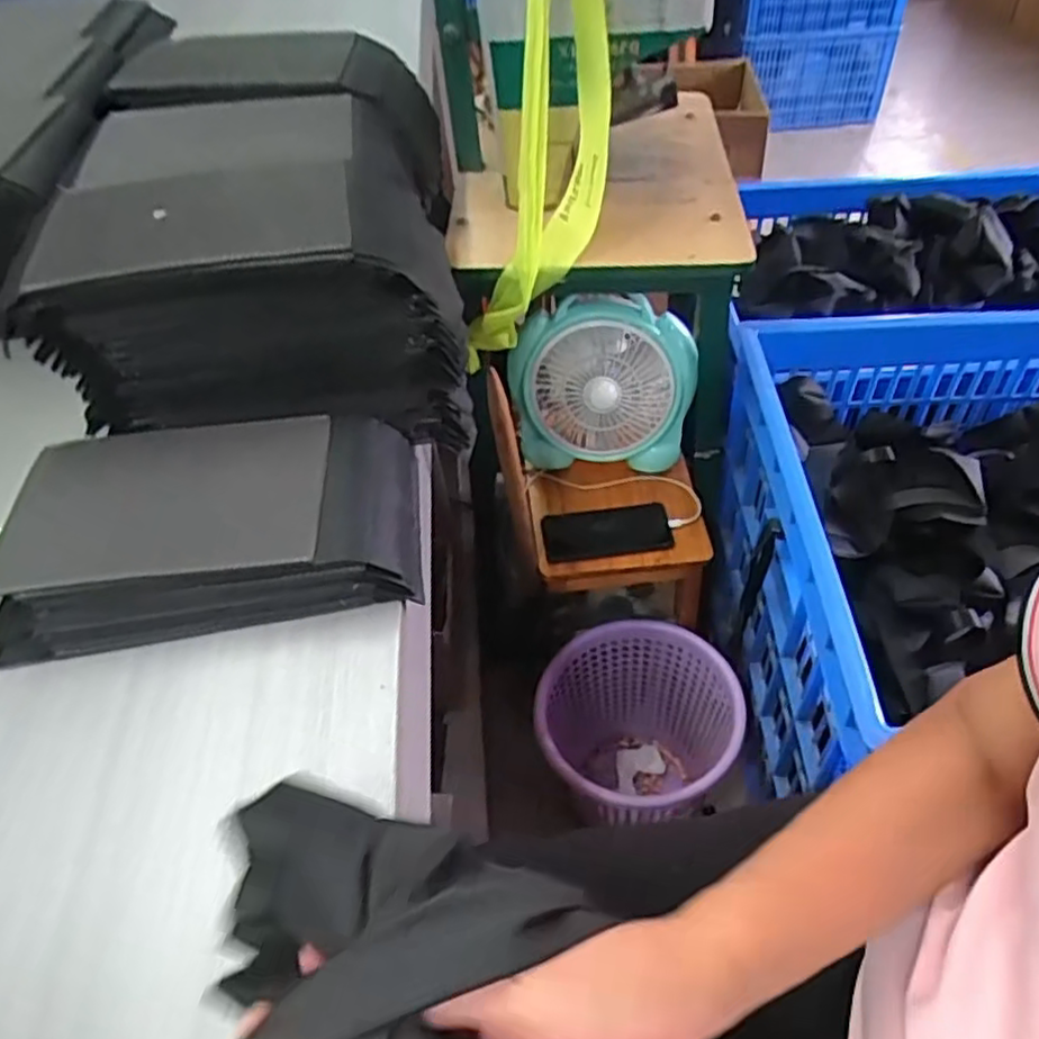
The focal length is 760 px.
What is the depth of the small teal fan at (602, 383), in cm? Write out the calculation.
Edges: (507, 380), (697, 380)
Physical size ~ 25.6 cm
Apparent size = 697 - 507 = 190 px
Depth = focal length * physical size / apparent size = 760 * 25.6 / 190 = 102.4 cm
